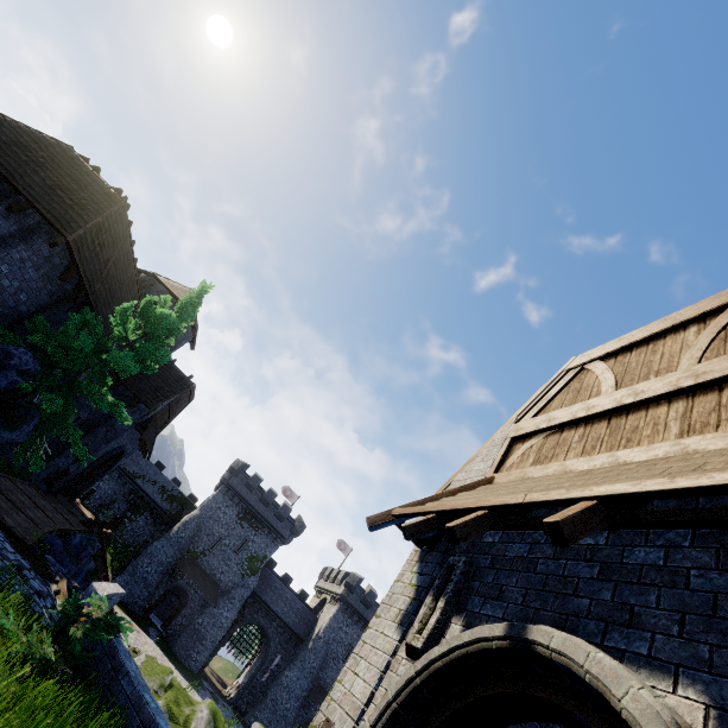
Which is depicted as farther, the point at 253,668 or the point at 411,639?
the point at 253,668

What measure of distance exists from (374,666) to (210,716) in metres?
16.8

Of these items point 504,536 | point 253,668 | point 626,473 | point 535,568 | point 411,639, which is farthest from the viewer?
point 253,668

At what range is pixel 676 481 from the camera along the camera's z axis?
105 inches

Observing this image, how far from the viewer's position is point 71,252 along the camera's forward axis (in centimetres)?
1160

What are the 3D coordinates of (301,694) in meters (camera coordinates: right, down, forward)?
(-6.60, 34.60, 39.87)

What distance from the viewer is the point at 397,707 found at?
3878 millimetres

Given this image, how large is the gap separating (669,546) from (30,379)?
47.4 ft

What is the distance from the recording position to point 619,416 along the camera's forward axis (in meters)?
5.16

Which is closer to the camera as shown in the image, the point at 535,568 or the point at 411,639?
the point at 535,568

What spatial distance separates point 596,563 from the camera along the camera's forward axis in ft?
12.0

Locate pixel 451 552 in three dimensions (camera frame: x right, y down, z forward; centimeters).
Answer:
(128, 275, 556)

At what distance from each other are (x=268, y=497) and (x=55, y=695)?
42692mm

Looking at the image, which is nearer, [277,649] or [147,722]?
[147,722]

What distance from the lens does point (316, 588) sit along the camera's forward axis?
53.2 m

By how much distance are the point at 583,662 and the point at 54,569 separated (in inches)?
528

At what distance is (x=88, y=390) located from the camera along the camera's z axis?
12.2 metres

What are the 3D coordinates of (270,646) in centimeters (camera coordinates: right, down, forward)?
(-1077, 3242, 4355)

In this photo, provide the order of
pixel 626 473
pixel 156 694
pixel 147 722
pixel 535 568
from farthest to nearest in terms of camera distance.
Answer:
pixel 156 694
pixel 147 722
pixel 535 568
pixel 626 473

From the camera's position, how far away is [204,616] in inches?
1537

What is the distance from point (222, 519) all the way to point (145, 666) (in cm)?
2724

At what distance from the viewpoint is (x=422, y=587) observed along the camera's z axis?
5.38 metres

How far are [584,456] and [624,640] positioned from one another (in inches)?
96.6
